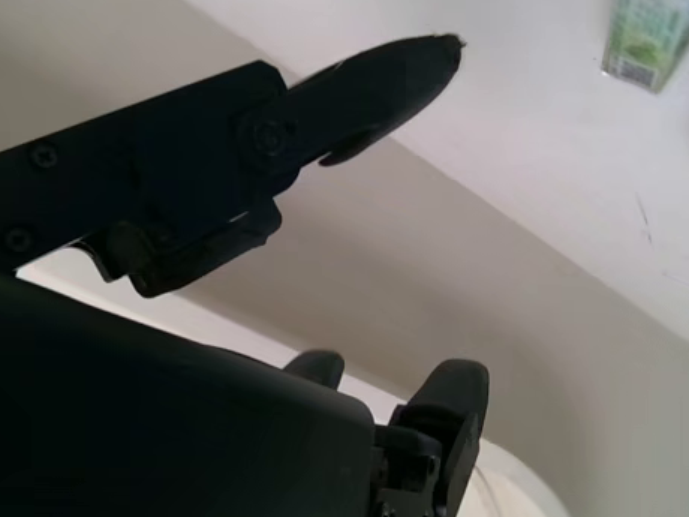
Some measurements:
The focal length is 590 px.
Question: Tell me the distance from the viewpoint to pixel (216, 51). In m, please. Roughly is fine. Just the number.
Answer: 0.57

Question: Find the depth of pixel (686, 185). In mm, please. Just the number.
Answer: 389

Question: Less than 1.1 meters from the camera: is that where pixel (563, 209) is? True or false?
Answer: True

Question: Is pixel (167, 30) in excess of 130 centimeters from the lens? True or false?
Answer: False

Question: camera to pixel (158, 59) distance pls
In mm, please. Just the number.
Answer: 568

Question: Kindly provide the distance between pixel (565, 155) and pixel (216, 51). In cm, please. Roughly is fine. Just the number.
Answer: 34

